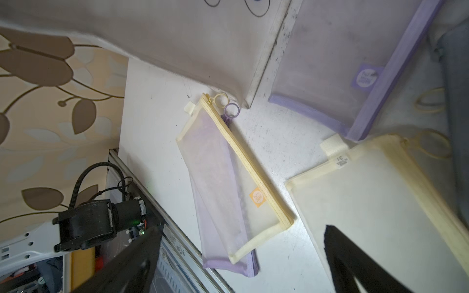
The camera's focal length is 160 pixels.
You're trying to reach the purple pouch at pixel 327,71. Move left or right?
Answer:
right
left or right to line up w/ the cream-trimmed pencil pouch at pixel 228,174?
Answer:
left
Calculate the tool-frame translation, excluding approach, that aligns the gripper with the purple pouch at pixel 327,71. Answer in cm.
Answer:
9.8 to the right, then 7.4 up
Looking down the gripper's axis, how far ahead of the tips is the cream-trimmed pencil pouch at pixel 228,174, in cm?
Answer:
15.6
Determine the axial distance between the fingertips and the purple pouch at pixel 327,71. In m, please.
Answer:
0.135
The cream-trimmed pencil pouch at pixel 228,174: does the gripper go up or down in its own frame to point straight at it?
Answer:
down
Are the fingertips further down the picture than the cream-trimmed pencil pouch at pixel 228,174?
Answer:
yes
